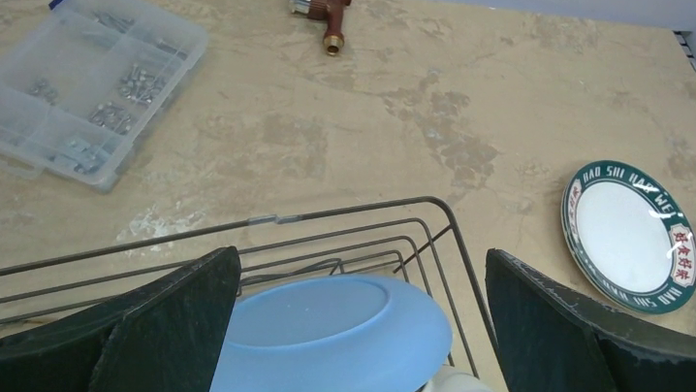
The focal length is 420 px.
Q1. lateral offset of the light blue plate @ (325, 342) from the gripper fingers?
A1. From here, 1.0 inches to the left.

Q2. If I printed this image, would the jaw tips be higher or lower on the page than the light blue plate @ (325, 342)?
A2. In the image, the jaw tips appear higher than the light blue plate @ (325, 342).

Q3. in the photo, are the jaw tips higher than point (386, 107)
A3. No.

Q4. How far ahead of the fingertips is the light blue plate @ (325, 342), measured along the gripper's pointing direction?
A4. Something like 0.5 inches.

